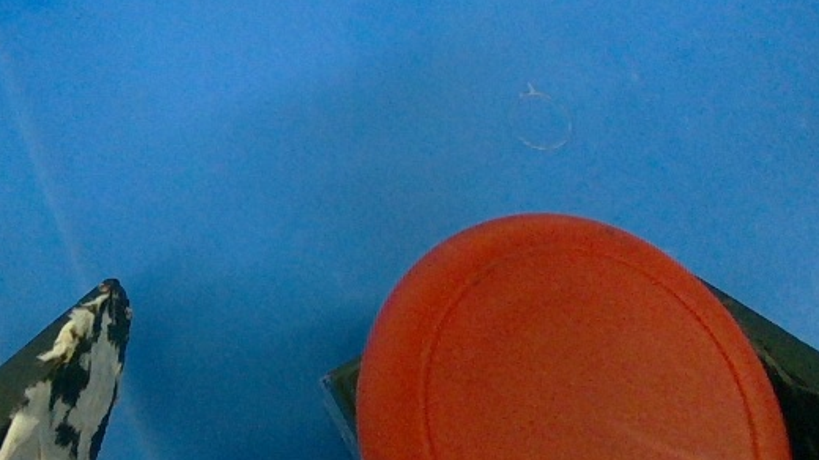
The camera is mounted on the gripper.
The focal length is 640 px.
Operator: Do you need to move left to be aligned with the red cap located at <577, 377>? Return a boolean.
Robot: false
